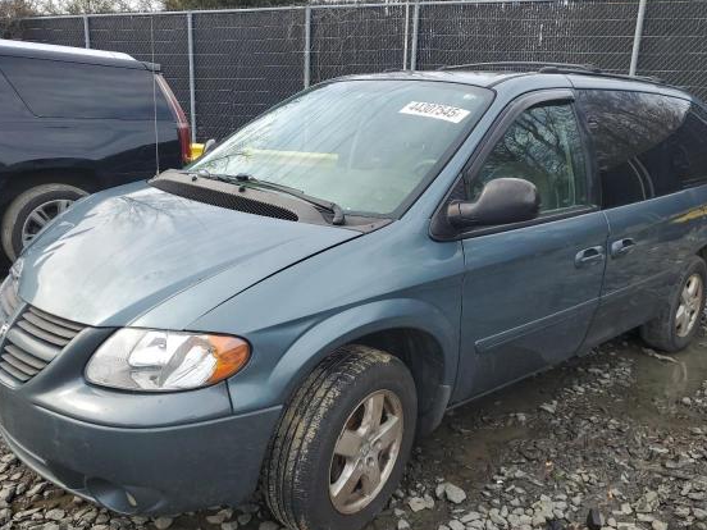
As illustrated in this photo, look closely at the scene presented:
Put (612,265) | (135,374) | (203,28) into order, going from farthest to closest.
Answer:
(203,28)
(612,265)
(135,374)

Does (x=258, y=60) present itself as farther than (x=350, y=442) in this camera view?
Yes

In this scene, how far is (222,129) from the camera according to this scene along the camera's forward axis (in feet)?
34.5

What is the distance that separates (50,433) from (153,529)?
0.65 m

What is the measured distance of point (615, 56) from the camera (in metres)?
8.11

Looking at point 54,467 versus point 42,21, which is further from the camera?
point 42,21

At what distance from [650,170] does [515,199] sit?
164 cm

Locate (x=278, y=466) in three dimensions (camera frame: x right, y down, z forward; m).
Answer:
(-0.25, 0.68, 2.17)

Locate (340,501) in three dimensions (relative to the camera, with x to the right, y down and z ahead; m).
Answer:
(-0.05, 0.88, 2.37)

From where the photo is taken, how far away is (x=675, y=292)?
13.8 feet

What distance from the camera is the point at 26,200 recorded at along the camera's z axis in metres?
5.20

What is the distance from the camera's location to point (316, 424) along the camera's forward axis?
2.15 m

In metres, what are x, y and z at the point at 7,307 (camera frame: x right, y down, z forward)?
(-1.32, 0.16, 2.45)

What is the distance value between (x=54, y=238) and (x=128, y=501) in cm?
122

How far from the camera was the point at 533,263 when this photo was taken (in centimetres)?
291

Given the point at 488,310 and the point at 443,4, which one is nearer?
the point at 488,310

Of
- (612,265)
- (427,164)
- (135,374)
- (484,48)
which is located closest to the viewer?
(135,374)

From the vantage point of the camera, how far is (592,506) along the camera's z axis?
278 centimetres

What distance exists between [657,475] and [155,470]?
2.36m

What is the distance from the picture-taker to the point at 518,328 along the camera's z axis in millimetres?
2936

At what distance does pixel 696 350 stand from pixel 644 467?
191 centimetres

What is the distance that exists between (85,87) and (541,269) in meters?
4.47

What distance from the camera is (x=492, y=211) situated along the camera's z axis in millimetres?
2505
